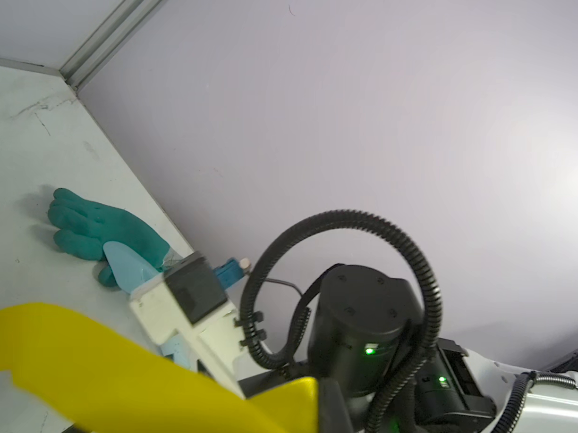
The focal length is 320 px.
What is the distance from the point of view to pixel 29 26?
1.700 ft

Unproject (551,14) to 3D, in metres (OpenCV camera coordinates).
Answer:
(0.434, -0.312, 0.479)

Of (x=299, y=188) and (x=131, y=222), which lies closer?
(x=131, y=222)

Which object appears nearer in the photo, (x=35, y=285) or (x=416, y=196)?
(x=35, y=285)

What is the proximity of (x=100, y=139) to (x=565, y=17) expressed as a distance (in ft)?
2.648

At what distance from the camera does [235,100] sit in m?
0.615

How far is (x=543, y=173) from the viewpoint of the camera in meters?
0.541

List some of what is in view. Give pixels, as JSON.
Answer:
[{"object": "yellow band", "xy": [97, 370]}]

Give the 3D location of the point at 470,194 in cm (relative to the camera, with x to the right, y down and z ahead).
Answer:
(35.1, -3.9, 57.6)

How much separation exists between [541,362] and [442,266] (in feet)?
1.025

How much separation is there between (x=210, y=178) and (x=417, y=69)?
436 mm

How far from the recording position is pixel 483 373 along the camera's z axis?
26.9 centimetres

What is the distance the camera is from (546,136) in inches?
20.66

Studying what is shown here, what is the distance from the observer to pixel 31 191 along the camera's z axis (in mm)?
431

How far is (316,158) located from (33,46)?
1.597 feet

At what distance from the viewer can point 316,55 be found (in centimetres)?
56.8

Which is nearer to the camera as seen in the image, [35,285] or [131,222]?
[35,285]

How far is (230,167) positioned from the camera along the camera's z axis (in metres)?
0.652
